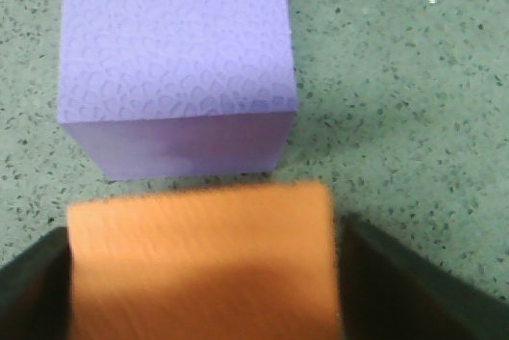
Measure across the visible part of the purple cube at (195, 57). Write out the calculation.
Real span ~ 6.0 cm
Edges: (61, 57), (292, 57)
Span in pixels = 292 - 61 = 231 px
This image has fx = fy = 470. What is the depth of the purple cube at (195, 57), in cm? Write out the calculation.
Depth = focal length * real span / span in pixels = 470 * 6.0 / 231 = 12.2 cm
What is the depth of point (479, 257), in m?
0.160
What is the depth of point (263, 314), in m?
0.091
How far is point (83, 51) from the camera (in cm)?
12.3
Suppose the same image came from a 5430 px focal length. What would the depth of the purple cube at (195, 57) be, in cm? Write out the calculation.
Depth = focal length * real span / span in pixels = 5430 * 6.0 / 231 = 141.0 cm
